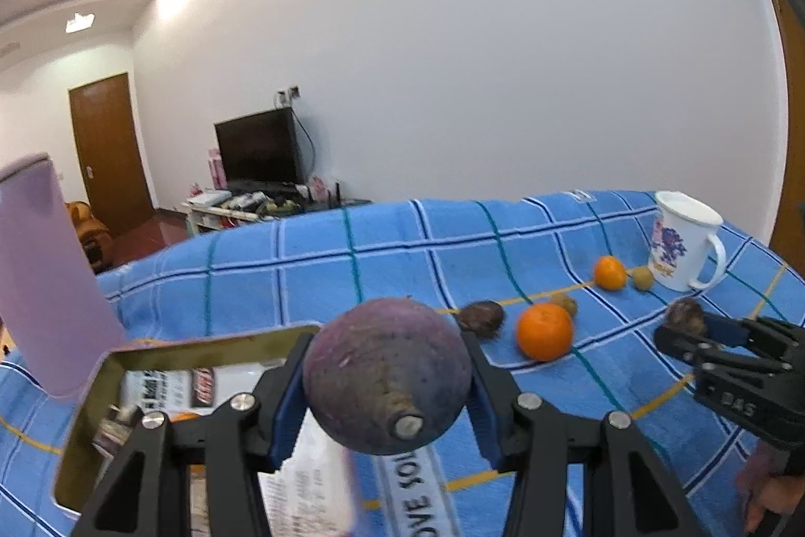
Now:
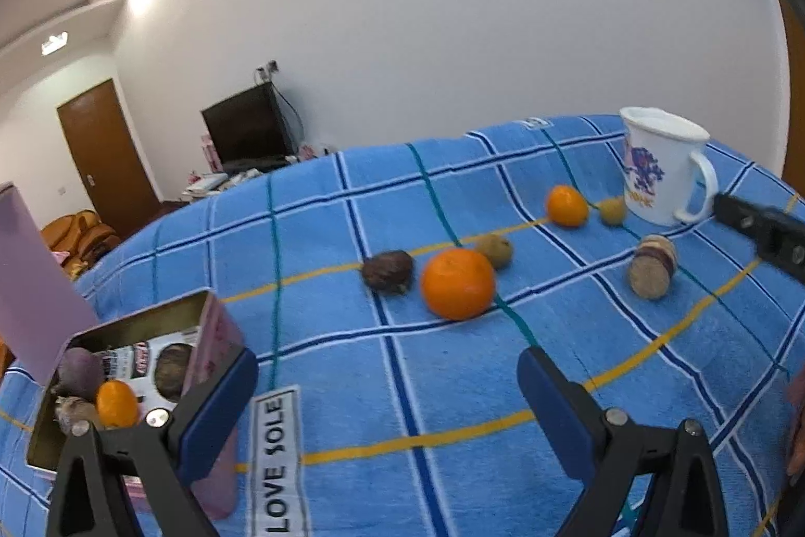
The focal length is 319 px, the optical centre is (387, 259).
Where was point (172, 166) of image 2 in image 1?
[172, 175]
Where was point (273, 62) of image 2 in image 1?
[295, 88]
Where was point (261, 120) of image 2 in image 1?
[272, 143]
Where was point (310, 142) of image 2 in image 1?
[321, 174]
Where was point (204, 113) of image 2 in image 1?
[217, 126]
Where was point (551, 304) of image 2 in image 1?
[609, 354]
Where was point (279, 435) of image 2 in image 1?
[413, 468]
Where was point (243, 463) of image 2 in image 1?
[375, 500]
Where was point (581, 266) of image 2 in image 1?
[625, 323]
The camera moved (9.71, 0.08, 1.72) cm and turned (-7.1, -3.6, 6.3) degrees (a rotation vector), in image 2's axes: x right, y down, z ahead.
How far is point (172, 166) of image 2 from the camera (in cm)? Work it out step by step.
Match in image 1: (172, 175)
Lens distortion: too large to triangulate
Depth ≈ 278.1 cm
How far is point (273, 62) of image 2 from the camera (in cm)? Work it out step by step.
Match in image 1: (295, 88)
Lens distortion: too large to triangulate
Depth ≈ 142.5 cm
